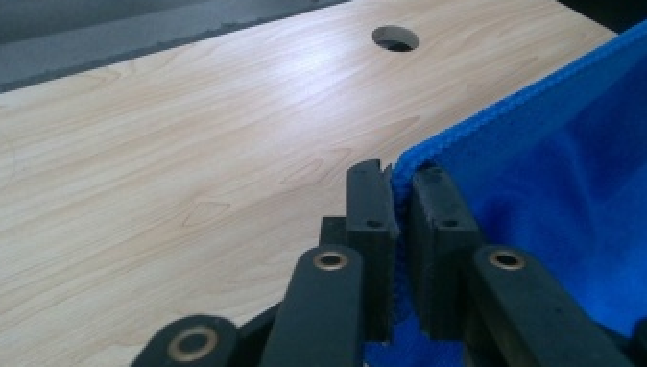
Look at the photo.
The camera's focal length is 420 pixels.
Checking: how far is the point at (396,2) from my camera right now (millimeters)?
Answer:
The point at (396,2) sits about 470 mm away.
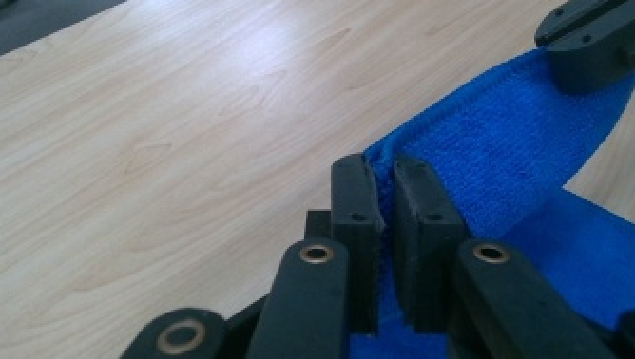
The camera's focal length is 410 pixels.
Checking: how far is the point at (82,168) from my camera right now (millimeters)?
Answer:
The point at (82,168) sits about 259 mm away.
